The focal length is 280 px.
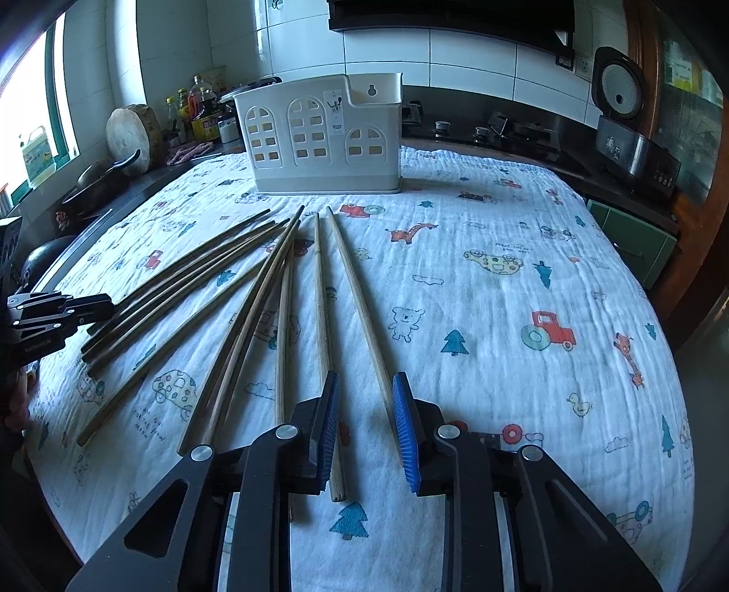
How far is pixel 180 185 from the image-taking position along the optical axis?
1.435 feet

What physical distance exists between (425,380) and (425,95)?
3.591ft

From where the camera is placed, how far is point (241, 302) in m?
0.190

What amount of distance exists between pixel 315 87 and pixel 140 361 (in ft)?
0.972

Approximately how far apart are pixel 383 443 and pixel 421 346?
61 mm

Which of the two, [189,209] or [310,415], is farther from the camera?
[189,209]

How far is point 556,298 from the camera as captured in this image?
0.178 meters

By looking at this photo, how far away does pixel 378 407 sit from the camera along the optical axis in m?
0.135

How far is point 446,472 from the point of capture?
6.3cm

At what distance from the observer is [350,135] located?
0.257 m

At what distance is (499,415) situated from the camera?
0.412ft

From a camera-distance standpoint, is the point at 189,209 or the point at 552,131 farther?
the point at 552,131

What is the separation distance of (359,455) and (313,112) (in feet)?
1.003

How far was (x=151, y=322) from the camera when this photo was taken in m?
0.183

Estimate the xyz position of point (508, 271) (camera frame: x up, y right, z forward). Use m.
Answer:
(0.031, 0.115, 0.201)

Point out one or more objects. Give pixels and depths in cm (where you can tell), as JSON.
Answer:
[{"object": "white cloth", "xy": [502, 297], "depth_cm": 18.2}, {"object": "cutting board", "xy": [130, 137]}]

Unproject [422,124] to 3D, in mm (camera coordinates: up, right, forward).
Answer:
(568, 181, 706)
